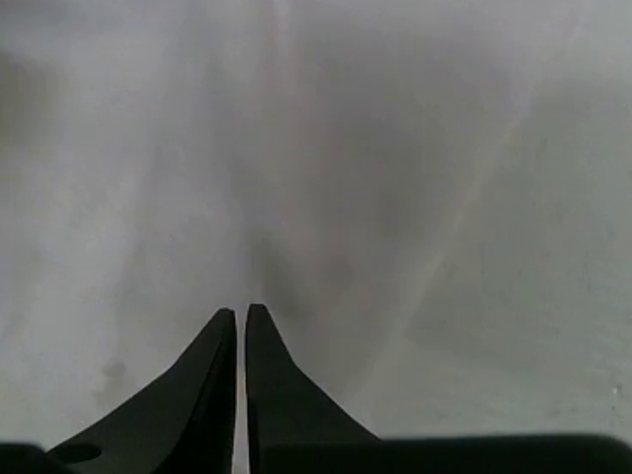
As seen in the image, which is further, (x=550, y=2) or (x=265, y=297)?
(x=265, y=297)

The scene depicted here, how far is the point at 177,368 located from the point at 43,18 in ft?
0.465

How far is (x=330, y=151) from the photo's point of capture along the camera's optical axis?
0.570 ft

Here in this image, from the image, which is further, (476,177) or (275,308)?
(275,308)

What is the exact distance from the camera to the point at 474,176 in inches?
6.38

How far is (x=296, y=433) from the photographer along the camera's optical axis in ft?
0.264

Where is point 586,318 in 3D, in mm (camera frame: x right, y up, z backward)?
(61, -19, -158)

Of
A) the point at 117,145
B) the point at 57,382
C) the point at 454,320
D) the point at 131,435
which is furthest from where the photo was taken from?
the point at 57,382

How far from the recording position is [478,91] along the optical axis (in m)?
0.158

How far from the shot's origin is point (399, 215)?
0.170m

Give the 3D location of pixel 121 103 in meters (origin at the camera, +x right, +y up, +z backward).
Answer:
(-0.058, 0.039, -0.196)

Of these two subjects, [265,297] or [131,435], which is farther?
[265,297]

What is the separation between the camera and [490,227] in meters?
0.163

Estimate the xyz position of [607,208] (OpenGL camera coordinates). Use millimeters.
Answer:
(63, 6, -153)

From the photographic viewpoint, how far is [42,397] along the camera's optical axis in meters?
0.233

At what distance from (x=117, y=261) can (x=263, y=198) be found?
5.7cm

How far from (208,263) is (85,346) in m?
0.060

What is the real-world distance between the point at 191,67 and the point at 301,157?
41 millimetres

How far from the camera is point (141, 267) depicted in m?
0.204

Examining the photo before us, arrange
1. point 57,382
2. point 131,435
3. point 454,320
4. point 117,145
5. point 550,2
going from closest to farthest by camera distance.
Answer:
point 131,435
point 550,2
point 454,320
point 117,145
point 57,382

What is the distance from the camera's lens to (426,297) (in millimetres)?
172

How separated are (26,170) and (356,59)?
0.388 ft

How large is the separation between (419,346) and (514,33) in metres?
0.078
